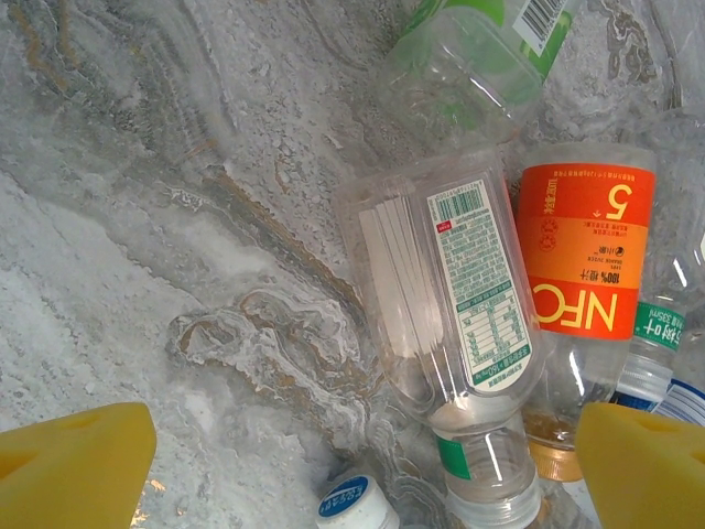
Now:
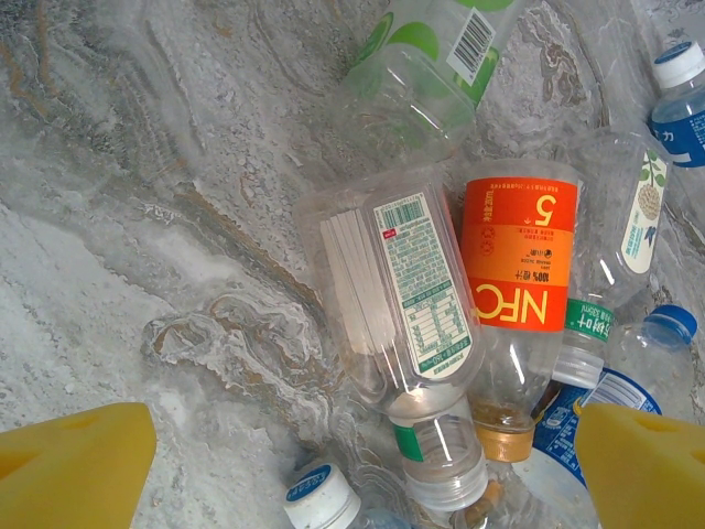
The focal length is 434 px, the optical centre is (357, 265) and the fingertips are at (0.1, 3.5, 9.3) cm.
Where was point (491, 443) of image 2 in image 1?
[544, 460]
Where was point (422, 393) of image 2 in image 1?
[472, 405]
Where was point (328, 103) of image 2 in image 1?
[372, 78]
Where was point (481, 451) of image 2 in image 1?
[535, 470]
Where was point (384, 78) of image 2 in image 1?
[440, 47]
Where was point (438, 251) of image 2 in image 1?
[498, 248]
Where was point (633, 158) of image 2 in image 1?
out of view
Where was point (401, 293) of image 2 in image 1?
[455, 295]
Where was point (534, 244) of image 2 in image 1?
[604, 240]
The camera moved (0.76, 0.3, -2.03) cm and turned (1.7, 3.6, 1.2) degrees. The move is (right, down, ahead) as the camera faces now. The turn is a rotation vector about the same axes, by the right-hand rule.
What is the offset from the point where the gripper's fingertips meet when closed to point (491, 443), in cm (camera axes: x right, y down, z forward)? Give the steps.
In image 1: (544, 460)
Lens distortion: small
Corrected for the turn = (544, 460) rotated by (-1.7, -3.6, -1.2) degrees = (519, 467)
Shift in x = 519 - 491 = 28 px
Pixels from centre = 519 - 357 = 162 px
Depth = (focal length · move right - pixels from centre · move ahead) / shift = (434 · 0.76 - 162 · (-2.03)) / 28 = (329.84 - (-328.86)) / 28 = 658.7 / 28 = 23.5 cm
Right of the camera = (x - centre x) · depth / focal length = (491 - 357) · 23.5 / 434 = 7.3 cm
Down from the camera = (y - centre y) · depth / focal length = (443 - 265) · 23.5 / 434 = 9.6 cm
From the fingertips = (right, down, depth) - fingertips = (7.3, 9.6, 23.5) - (0.1, 3.5, 9.3) = (7.2, 6.1, 14.2) cm
Between the fingers? no
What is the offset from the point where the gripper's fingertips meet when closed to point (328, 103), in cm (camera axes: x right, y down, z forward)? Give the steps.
In image 1: (372, 78)
Lens distortion: small
Corrected for the turn = (372, 78) rotated by (-1.7, -3.6, -1.2) degrees = (341, 93)
Shift in x = 341 - 328 = 13 px
Pixels from centre = 341 - 357 = -16 px
Depth = (focal length · move right - pixels from centre · move ahead) / shift = (434 · 0.76 - (-16) · (-2.03)) / 13 = (329.84 - 32.48) / 13 = 297.36 / 13 = 22.9 cm
Right of the camera = (x - centre x) · depth / focal length = (328 - 357) · 22.9 / 434 = -1.5 cm
Down from the camera = (y - centre y) · depth / focal length = (103 - 265) · 22.9 / 434 = -8.5 cm
From the fingertips = (right, down, depth) - fingertips = (-1.5, -8.5, 22.9) - (0.1, 3.5, 9.3) = (-1.6, -12.0, 13.6) cm
Between the fingers? no
